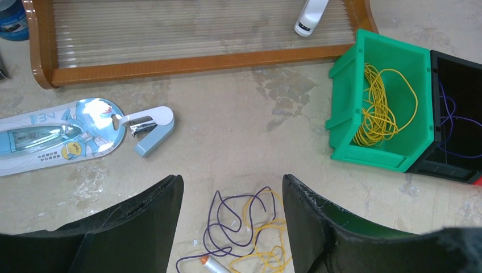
The green bin located at <378, 50>: nearer than 70 cm to the end effector's fingertips? Return a boolean. true
If I wanted my jaws lined up with the paint pot located at <14, 27>, how far would I slide sideways, in cm? Just the number. Count right as positive. -27.7
Measure the sideways offset of the black bin located at <456, 72> from the jaws. Measure in cm. Just the number. Use signs: + is right. 34.5
Tell me how much farther the gripper must advance to line up with the paint pot located at <14, 27>. Measure in cm. Just the number. 22.3
